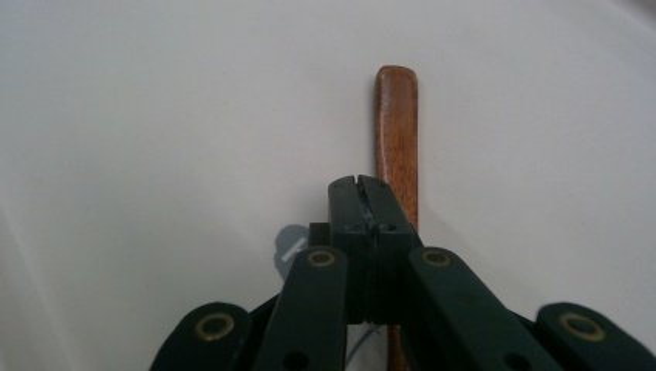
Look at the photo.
Q: distance between the brown wooden handle at 398,130 and point 587,243?
Answer:
That's roughly 0.07 metres.
How far away from the viewer does the brown wooden handle at 398,130 sit?
Answer:
Approximately 0.12 metres.
Please tell me the depth of point 562,258 as seen from the camera.
Answer:
Its depth is about 0.11 metres.
How much farther than point 163,200 is point 37,42 from the camera?
Answer:
0.03 metres farther.
How far back from the lens is point 633,74?
Answer:
0.13 metres, roughly.
Estimate how far from the lens point 70,118 is.
Answer:
0.13 metres from the camera.
